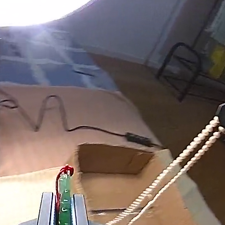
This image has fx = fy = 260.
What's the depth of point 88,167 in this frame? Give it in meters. Approximately 0.426 m.
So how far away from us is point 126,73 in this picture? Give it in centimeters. Approximately 193.8 cm.
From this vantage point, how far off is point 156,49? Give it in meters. Approximately 2.259 m.
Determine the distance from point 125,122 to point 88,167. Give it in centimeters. Approximately 24.1 cm.
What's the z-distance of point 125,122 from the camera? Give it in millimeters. Approximately 646 mm.
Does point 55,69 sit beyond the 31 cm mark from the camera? Yep.
